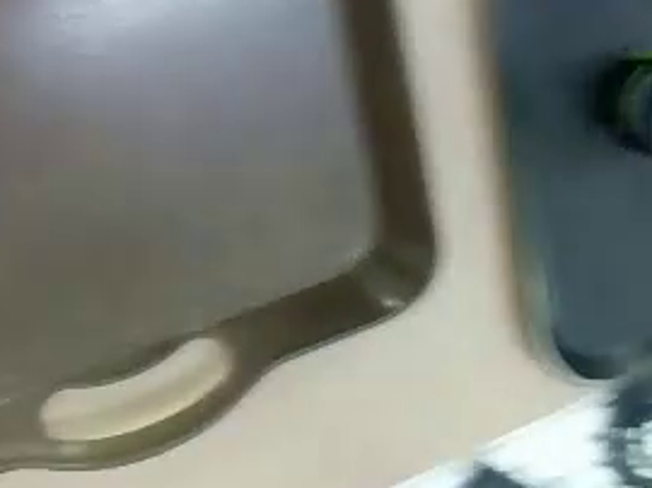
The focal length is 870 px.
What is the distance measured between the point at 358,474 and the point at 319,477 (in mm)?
21

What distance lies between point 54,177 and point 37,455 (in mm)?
114

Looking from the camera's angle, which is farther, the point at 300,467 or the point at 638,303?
the point at 638,303

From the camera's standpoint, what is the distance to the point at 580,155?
1.376 feet

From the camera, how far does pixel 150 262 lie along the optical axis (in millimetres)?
362

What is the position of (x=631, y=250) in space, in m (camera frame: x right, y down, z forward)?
(0.164, 0.002, 0.450)

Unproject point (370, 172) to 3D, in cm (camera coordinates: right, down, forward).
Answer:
(1.9, -3.2, 38.2)

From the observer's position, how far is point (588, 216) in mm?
432

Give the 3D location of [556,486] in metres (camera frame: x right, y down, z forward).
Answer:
(0.191, 0.202, 0.689)

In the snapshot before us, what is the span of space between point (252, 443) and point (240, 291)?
79 mm

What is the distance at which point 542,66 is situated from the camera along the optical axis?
0.397 metres

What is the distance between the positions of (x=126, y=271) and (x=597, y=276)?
0.800 feet

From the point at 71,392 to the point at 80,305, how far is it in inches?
1.55

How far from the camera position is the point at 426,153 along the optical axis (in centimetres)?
36.4

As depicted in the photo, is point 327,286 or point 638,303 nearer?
point 327,286

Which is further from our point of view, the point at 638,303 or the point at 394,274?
the point at 638,303

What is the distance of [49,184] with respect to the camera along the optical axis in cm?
33.9

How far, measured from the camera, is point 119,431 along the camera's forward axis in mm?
358

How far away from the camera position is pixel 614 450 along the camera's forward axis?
0.692m

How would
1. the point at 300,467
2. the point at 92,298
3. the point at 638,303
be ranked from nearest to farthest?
the point at 92,298 → the point at 300,467 → the point at 638,303

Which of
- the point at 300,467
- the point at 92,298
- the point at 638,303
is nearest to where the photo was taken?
the point at 92,298

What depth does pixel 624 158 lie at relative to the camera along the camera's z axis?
0.428 m

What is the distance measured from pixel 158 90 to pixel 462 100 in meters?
0.137
